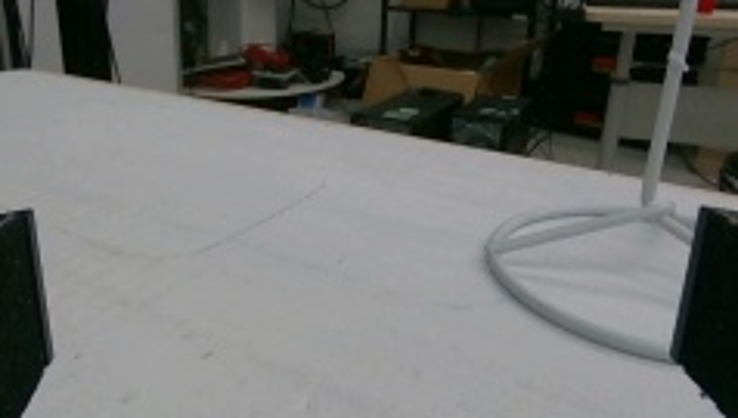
how far between the spot at 54,91 and the spot at 590,60
(in mm)

2422

What's the distance from my viewpoint to the spot at 54,91 in mm?

595

Measure how far the spot at 668,391 and the spot at 302,29 are from each other. (in mm)

3711

Check whether the spot at 590,60 lies at a greater depth than the spot at 302,29. Write 1 for yes and 0 for no.

0

What's the 3D distance the spot at 460,181 to the spot at 398,178 in mm?

36

